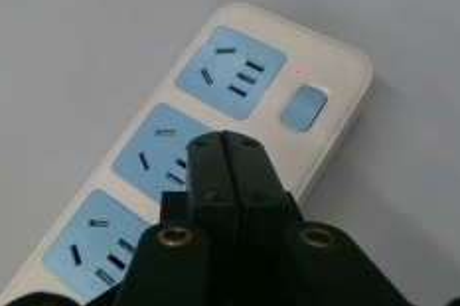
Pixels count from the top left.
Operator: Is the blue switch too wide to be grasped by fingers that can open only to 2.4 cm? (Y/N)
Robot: N.
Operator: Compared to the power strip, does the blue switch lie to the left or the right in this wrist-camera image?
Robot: Right.
